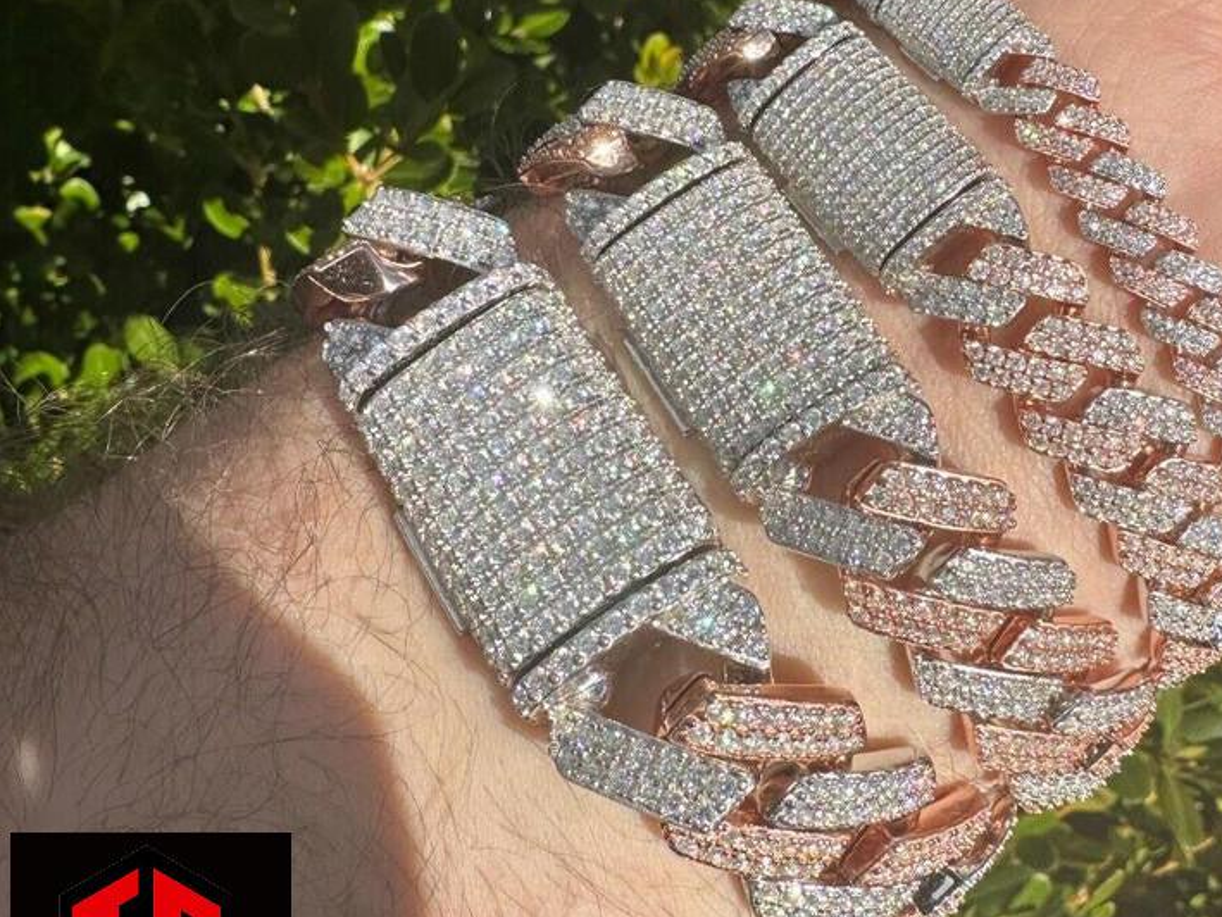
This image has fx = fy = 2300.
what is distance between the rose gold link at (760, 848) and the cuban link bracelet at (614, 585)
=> 2.3 centimeters
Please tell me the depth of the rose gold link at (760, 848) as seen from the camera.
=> 17.3 centimeters
